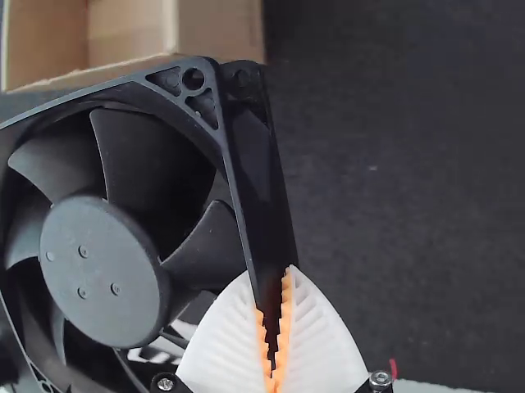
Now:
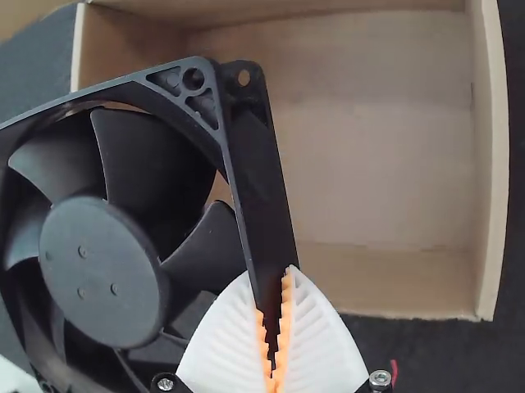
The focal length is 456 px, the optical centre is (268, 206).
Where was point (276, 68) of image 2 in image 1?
out of view
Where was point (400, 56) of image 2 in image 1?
out of view
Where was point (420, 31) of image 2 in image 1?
out of view
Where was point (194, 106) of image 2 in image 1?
moved
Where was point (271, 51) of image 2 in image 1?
out of view
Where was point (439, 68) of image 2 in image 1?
out of view
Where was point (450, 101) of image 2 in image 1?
out of view
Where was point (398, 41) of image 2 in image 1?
out of view
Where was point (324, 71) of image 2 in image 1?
out of view
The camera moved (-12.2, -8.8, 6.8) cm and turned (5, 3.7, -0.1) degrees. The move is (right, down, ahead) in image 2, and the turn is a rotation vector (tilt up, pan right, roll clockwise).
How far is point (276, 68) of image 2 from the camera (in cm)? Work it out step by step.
Same point in image 1: out of view, so can't triangulate
Depth by eye ≈ 23.3 cm
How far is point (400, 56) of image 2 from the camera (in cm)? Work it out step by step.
Same point in image 1: out of view, so can't triangulate
Depth by eye ≈ 20.6 cm
